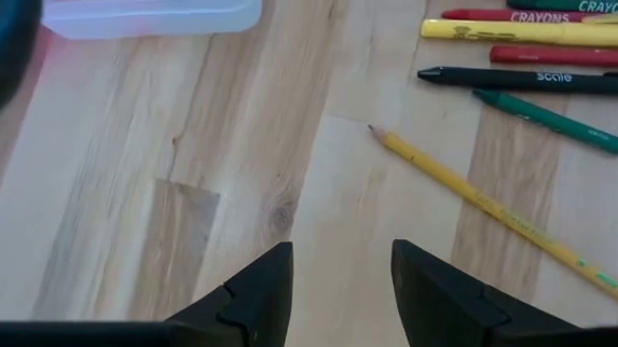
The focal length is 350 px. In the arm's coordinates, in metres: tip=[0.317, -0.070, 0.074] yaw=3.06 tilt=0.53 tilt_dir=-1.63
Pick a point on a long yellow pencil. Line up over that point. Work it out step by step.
Long yellow pencil: pixel (505, 216)
Going straight down, the gripper lands at: (334, 259)
Offset right in the image ≈ 0.091 m
Offset up in the image ≈ 0.023 m
Image right, in the arm's axes = (cos(yaw), sin(yaw)) = (cos(3.06), sin(3.06)) = (-0.997, 0.082)
Image up, in the arm's axes = (-sin(yaw), cos(yaw)) = (-0.082, -0.997)
Move = offset right · image right + offset up · image up = 0.091 · (-0.997, 0.082) + 0.023 · (-0.082, -0.997) = (-0.093, -0.015) m
Goal = tip + move = (0.317, -0.070) + (-0.093, -0.015) = (0.224, -0.085) m
Distance to move = √((-0.093)² + (-0.015)²) = 0.094 m
Lined up before the move (within 0.02 m)? 0.094 ≥ 0.02, so no
